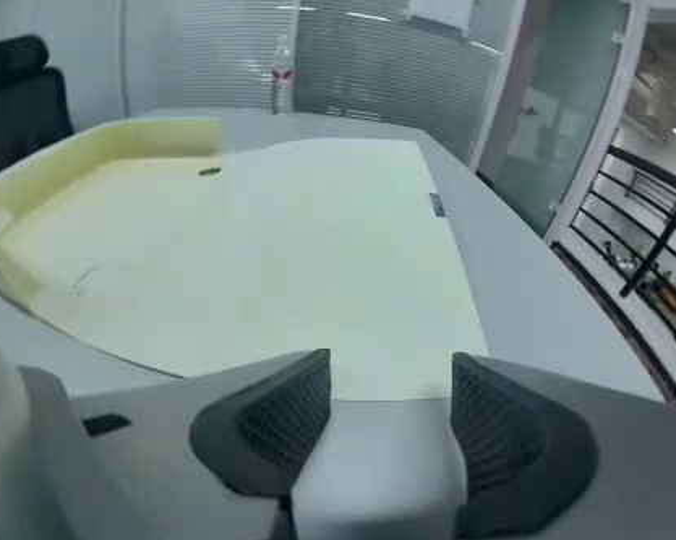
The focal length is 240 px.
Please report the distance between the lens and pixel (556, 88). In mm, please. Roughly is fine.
880
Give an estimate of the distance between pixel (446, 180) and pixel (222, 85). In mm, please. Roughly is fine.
1327
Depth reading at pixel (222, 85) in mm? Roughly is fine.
1048
